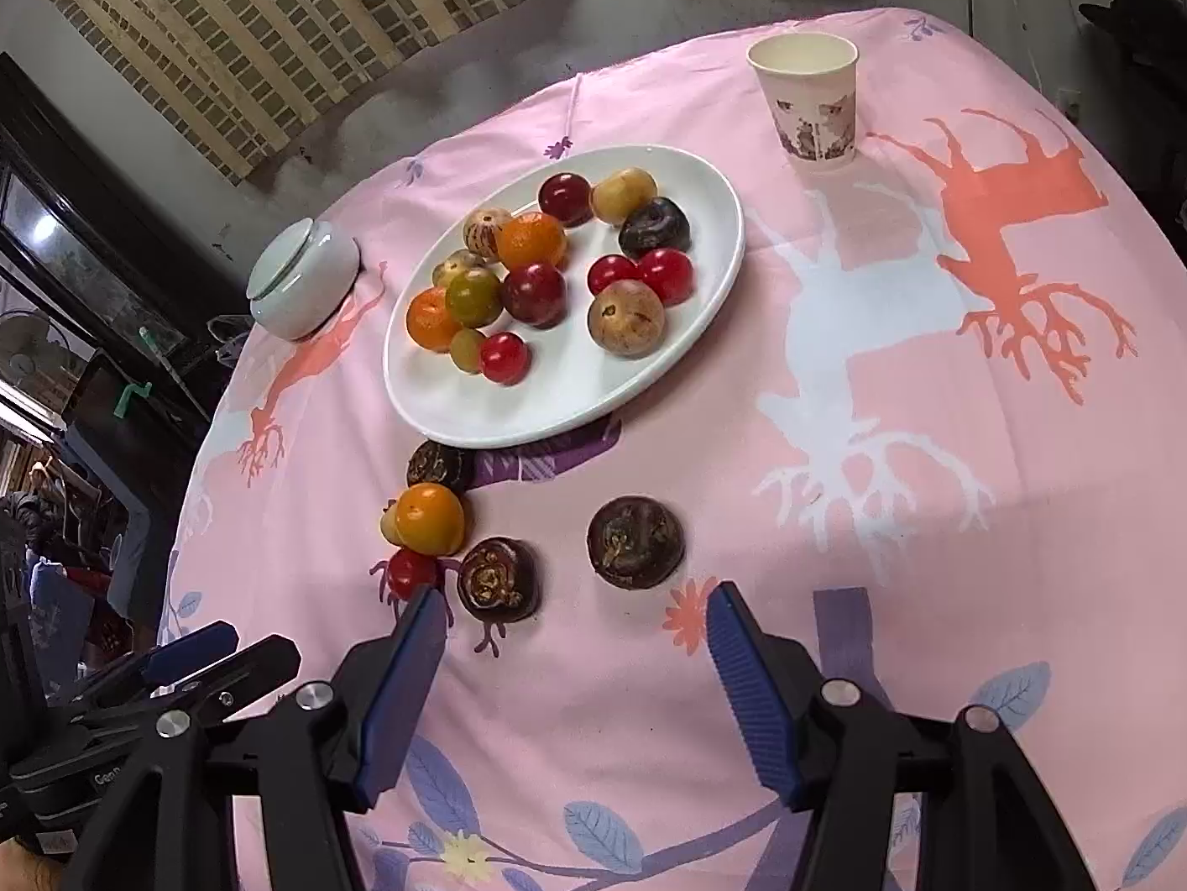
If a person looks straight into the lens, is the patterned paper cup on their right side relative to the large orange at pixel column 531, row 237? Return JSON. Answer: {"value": "no"}
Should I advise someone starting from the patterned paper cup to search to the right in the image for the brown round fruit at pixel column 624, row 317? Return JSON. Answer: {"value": "no"}
